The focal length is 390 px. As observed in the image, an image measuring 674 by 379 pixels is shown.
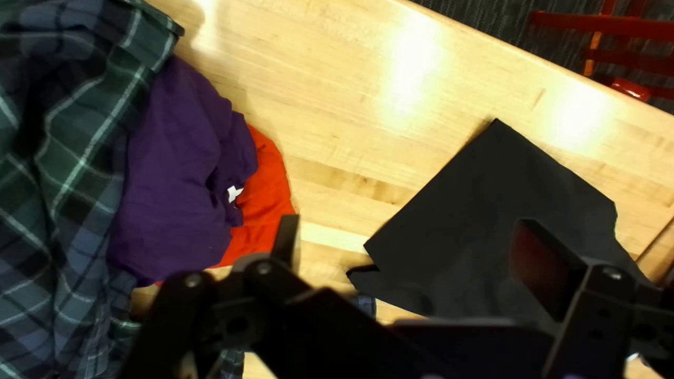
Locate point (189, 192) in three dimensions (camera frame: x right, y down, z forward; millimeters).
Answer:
(-120, 2, 313)

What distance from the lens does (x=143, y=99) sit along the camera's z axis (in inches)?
11.90

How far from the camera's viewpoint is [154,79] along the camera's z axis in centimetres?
31.0

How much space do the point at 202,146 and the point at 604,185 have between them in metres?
0.488

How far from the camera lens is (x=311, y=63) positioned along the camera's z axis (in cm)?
37.5

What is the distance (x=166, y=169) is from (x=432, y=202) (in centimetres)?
30.1

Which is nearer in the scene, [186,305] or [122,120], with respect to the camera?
[186,305]

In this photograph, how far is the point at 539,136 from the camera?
449 mm

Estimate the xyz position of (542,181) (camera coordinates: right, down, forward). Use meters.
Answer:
(0.245, -0.010, 0.461)

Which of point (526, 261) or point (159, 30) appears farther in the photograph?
point (159, 30)

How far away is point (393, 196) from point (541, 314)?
24.9cm

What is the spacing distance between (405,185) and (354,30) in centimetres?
18.4

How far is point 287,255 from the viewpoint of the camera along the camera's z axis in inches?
4.89

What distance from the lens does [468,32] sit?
0.381 m

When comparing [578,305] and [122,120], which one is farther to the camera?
[122,120]

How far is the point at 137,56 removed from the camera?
287mm

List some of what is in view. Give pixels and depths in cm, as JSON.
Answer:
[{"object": "black cloth", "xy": [484, 221], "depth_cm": 48.3}, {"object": "shirt", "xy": [68, 173], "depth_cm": 29.1}, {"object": "purple cloth", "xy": [179, 183], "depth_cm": 30.9}]

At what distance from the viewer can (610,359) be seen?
75 millimetres
